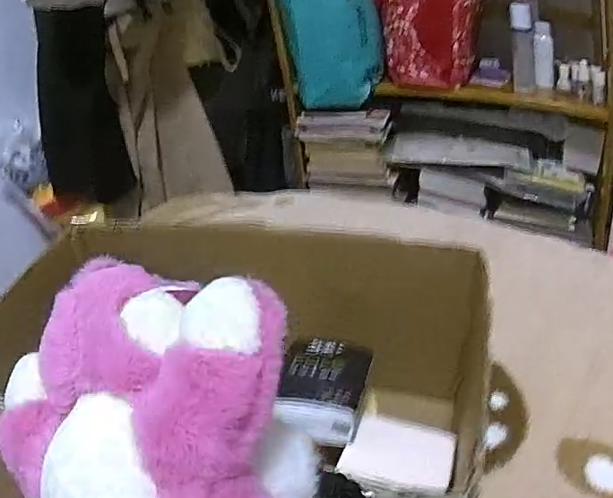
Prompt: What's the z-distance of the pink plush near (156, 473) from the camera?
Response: 8.7 centimetres

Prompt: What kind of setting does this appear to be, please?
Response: A cluttered indoor room

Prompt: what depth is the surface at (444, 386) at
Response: 31.9 centimetres

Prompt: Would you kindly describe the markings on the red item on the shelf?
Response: It has a whitish pattern scattered over the red.

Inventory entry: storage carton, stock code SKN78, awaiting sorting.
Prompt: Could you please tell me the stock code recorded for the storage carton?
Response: SKN78

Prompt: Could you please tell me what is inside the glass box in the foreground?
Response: The box is actually cardboard rather than glass, and it holds a plush toy, a black book-like item and a pale item.

